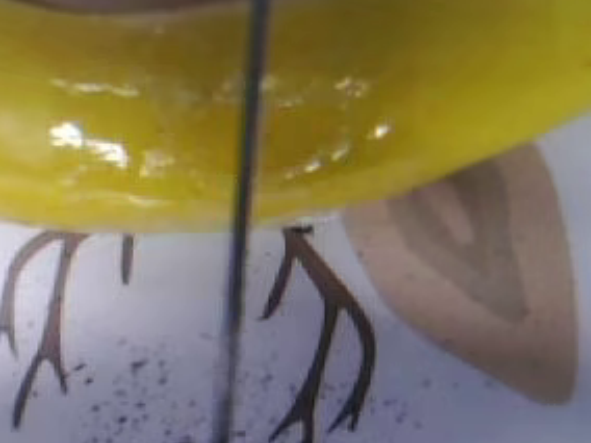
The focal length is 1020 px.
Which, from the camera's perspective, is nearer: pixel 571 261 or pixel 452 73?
pixel 452 73

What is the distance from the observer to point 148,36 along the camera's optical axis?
151 mm

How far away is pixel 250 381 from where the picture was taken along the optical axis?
0.613 ft

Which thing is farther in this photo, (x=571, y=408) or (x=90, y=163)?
(x=571, y=408)

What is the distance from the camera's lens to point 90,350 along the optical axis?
183 mm

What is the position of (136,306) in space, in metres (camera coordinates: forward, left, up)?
(0.184, 0.029, -0.016)

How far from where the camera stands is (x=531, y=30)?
0.510 ft

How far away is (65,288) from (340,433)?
57mm

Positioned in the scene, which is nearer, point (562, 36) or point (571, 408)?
point (562, 36)

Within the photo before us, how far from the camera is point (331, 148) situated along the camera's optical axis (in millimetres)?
153

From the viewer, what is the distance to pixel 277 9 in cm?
15.6

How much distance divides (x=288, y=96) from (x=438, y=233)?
2.03 inches

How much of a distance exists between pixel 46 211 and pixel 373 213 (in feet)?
0.207

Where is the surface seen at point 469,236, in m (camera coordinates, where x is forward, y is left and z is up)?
(0.191, -0.031, -0.003)

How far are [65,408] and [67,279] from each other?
2.4cm

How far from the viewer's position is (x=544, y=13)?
156 mm

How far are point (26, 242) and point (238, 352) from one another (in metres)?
0.044

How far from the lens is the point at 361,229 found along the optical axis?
0.188 m

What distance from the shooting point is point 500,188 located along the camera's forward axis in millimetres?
192

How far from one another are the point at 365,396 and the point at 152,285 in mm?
44

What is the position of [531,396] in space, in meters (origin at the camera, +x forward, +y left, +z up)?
(0.195, -0.043, -0.033)
